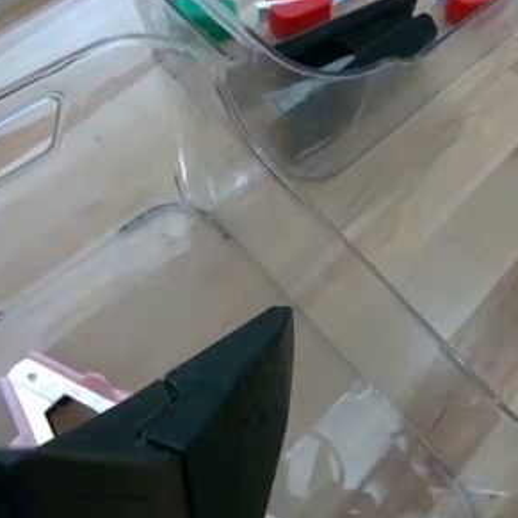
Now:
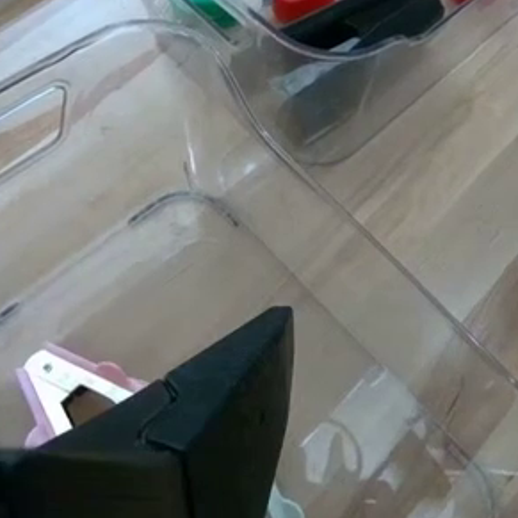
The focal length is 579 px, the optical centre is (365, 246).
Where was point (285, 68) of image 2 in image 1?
[279, 84]
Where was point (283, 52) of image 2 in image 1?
[278, 69]
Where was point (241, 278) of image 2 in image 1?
[229, 291]
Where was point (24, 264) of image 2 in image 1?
[11, 272]
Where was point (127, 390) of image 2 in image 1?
[111, 401]
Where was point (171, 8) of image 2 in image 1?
[167, 21]
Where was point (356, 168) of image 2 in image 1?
[347, 184]
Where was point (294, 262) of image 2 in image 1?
[283, 276]
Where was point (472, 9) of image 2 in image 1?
[466, 31]
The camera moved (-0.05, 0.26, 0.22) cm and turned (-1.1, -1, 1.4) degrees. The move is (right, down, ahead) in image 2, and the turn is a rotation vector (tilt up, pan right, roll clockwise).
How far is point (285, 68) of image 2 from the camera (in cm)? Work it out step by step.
Match in image 1: (279, 84)
Lens distortion: small
Without the rotation = (279, 84) rotated by (1.1, 1, -1.4) degrees = (285, 74)
Parallax in y = 74 - 68 = 6 px, too small to triangulate
Depth by eye ≈ 27.1 cm
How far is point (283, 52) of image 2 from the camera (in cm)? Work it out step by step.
Match in image 1: (278, 69)
Lens distortion: small
Without the rotation = (278, 69) rotated by (1.1, 1, -1.4) degrees = (283, 59)
Parallax in y = 59 - 52 = 7 px, too small to triangulate
Depth by eye ≈ 24.1 cm
